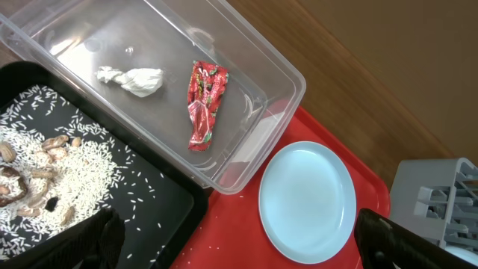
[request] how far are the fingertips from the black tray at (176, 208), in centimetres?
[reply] 24.6
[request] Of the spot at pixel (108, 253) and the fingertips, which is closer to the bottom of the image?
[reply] the spot at pixel (108, 253)
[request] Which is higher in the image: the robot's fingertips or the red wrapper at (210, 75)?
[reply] the red wrapper at (210, 75)
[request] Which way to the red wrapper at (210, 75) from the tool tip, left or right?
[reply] left
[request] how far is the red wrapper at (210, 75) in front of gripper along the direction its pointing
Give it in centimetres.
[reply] 29.4
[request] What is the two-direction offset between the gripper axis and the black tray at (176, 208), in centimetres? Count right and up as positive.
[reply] -8.2, -15.5
